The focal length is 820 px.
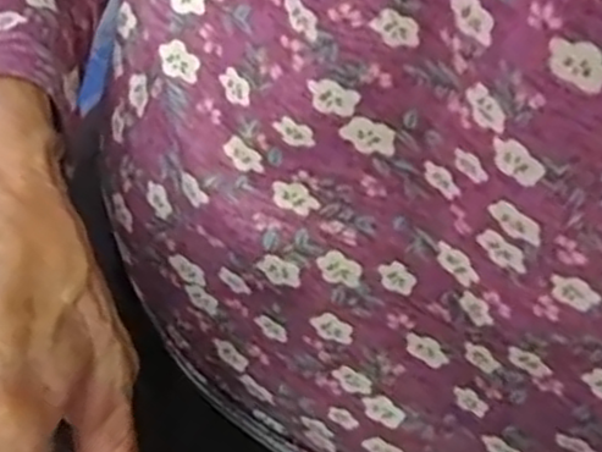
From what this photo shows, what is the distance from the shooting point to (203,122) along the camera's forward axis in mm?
245

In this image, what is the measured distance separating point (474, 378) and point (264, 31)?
0.117 m

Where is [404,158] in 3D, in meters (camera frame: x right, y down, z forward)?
(0.026, -0.017, 0.229)

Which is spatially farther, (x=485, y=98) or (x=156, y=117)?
(x=156, y=117)

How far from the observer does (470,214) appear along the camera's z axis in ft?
0.726

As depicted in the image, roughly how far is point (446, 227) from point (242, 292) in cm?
7.1

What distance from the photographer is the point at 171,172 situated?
0.851 feet

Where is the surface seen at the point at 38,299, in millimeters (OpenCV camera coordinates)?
(-69, 19, 207)

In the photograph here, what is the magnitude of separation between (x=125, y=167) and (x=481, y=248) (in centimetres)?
12.2

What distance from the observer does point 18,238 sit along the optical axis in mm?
211

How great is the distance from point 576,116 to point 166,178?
12.7 centimetres

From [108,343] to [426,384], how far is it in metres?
0.102

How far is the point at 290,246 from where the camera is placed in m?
0.251

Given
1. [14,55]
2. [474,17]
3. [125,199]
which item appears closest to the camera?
[474,17]

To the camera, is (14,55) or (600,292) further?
(14,55)

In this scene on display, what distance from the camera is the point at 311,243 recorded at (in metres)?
0.251

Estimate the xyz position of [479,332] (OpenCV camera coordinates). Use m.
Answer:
(0.049, 0.031, 0.239)

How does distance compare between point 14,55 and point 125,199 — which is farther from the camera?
point 125,199

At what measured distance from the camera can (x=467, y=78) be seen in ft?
0.663

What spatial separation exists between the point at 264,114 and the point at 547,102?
7.9 centimetres

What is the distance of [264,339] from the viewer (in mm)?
274

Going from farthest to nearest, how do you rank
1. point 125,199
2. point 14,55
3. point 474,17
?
1. point 125,199
2. point 14,55
3. point 474,17

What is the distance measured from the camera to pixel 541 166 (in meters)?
0.196
